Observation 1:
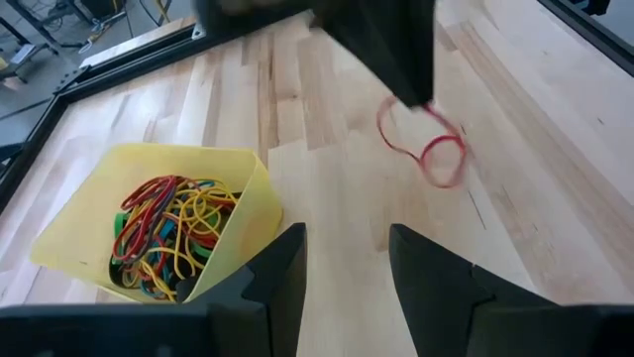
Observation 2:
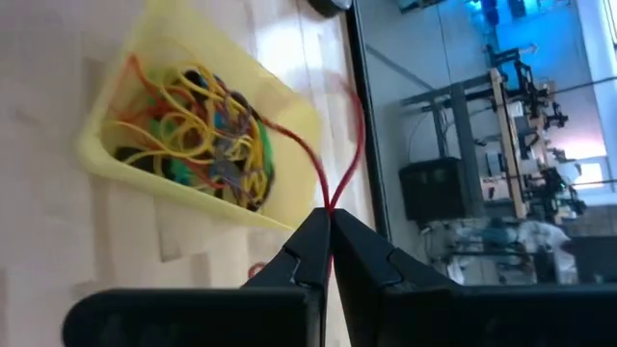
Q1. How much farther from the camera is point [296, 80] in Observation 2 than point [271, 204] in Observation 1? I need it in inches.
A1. 6.1

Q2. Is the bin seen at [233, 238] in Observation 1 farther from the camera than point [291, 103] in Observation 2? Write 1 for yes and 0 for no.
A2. 0

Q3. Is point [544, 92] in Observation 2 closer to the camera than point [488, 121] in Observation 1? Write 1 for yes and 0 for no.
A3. 0

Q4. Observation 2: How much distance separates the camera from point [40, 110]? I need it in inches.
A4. 7.8

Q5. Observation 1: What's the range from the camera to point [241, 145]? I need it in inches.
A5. 14.2

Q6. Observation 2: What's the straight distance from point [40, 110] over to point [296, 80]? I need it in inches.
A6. 10.9

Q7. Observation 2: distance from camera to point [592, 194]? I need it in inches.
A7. 122.6

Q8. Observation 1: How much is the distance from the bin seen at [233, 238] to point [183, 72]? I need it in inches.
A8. 15.3

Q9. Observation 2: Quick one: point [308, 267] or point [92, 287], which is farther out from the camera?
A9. point [92, 287]

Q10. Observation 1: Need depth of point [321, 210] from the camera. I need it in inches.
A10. 10.8

